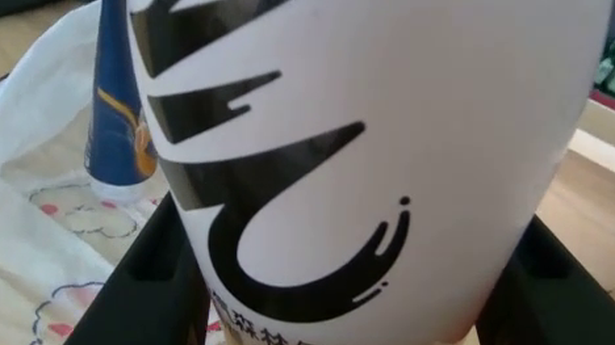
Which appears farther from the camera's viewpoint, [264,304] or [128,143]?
[128,143]

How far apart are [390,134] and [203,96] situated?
26 millimetres

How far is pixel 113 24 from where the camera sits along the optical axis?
0.881ft

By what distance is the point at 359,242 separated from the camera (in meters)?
0.066

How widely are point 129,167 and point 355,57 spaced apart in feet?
1.072

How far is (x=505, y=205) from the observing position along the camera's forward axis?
2.64 inches

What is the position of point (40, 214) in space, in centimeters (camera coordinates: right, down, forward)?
(-20.7, 3.3, 33.1)

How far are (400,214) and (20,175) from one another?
378 mm

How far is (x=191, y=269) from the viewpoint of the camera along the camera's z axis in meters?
0.083

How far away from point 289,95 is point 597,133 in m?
0.400

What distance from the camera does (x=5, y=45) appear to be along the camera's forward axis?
20.31 inches

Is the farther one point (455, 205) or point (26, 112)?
point (26, 112)

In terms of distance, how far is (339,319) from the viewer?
2.95 inches

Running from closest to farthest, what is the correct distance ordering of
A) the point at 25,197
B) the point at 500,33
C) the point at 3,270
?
the point at 500,33
the point at 3,270
the point at 25,197

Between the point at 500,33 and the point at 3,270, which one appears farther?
the point at 3,270

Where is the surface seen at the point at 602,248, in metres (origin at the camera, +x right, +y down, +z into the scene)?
(0.325, 0.084, 0.476)

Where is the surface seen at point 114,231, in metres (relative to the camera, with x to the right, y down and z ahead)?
(-0.156, 0.048, 0.346)

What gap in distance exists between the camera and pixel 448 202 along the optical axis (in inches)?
2.50

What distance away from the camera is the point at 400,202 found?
0.205 ft

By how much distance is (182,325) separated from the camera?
0.241 feet

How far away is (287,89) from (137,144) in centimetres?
30.8

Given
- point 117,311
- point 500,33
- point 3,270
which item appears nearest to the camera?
point 500,33

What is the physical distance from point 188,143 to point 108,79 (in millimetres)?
261
